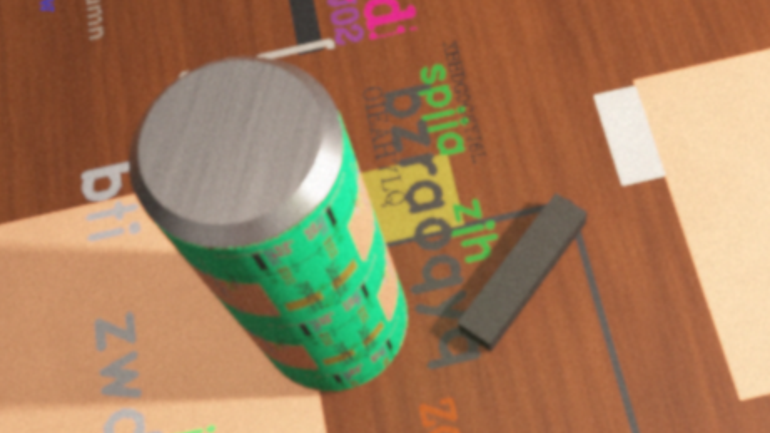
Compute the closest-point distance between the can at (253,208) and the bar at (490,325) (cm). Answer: 1.9
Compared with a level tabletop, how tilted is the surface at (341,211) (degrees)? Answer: 90
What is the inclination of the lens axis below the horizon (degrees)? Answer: 63
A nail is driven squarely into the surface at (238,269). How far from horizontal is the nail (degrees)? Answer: 0
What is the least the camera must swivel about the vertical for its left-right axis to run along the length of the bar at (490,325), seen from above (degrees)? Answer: 52
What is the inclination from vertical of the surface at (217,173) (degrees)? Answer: 90
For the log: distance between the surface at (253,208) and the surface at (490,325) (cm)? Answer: 13.4
